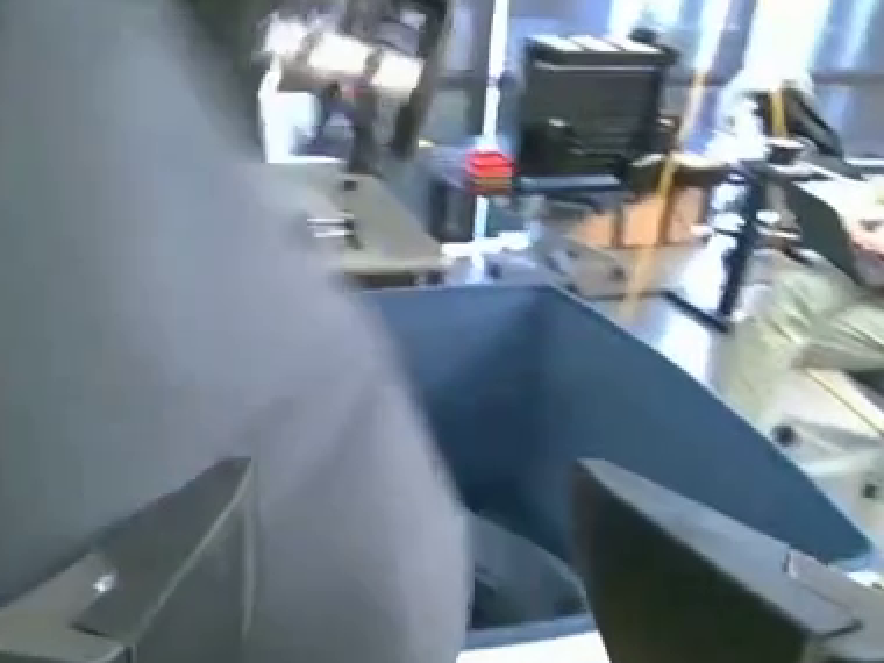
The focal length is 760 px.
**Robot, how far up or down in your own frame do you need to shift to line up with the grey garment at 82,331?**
Around 2.2 centimeters up, I think.

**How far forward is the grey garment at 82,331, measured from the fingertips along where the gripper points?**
Around 0.6 centimeters to go.

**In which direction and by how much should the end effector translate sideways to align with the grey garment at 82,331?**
5.0 centimeters to the left, more or less.

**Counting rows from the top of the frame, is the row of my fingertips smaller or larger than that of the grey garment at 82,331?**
The row number is larger for the fingertips.

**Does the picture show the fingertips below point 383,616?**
No.

